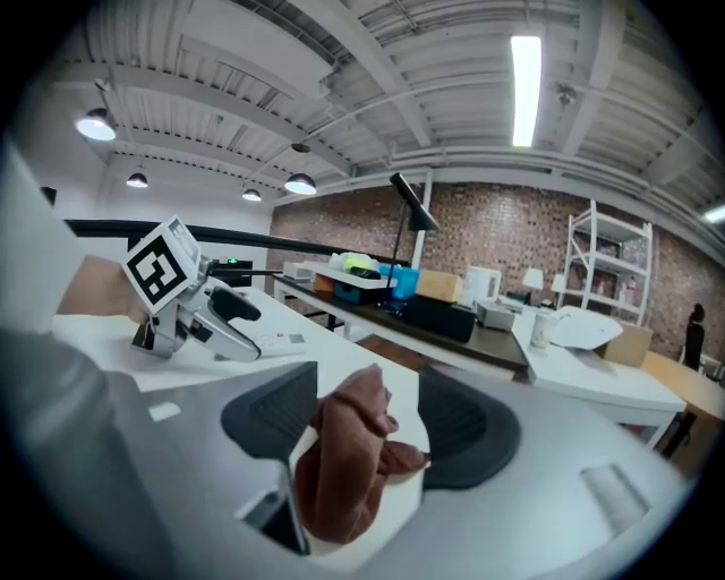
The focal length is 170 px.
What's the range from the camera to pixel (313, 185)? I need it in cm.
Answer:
Looks like 251 centimeters.
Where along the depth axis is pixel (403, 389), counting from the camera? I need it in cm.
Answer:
Around 21 centimeters.
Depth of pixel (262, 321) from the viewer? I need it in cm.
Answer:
34 centimeters or so.
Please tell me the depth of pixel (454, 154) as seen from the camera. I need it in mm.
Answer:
The camera is 1936 millimeters from pixel (454, 154).
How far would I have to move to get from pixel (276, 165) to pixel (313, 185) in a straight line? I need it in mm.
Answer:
It's about 2338 millimeters.
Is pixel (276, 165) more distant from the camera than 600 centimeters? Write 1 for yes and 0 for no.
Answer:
0
